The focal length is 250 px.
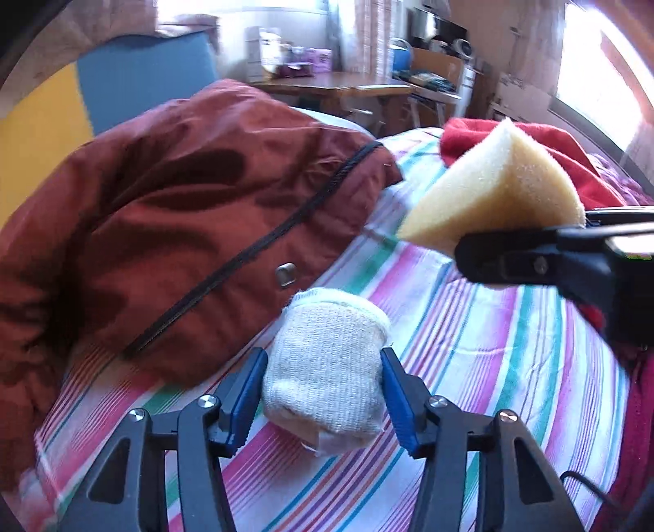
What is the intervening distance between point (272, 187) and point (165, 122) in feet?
0.283

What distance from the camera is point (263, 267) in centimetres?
13.9

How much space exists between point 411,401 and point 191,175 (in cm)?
15.2

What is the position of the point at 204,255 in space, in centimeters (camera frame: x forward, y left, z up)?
(12.4, 6.3, 1.5)

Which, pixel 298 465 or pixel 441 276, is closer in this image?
pixel 298 465

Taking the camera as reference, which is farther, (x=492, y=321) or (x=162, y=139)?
(x=492, y=321)

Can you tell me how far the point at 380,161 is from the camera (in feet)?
0.571

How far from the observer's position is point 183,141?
0.111 meters

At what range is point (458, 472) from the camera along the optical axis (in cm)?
4.2

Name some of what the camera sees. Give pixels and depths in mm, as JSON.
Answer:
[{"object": "rolled sock", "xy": [327, 368], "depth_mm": 90}, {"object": "bed", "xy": [489, 348], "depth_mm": 132}]

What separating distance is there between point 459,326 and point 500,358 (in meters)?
0.038

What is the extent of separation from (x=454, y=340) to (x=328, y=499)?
116 millimetres

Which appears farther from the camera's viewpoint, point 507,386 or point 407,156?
point 407,156

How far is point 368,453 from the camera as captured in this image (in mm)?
103

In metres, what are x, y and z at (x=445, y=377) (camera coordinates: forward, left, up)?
(0.124, -0.071, -0.054)

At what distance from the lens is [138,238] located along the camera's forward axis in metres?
0.107

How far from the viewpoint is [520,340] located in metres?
0.133

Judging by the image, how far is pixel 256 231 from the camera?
143mm
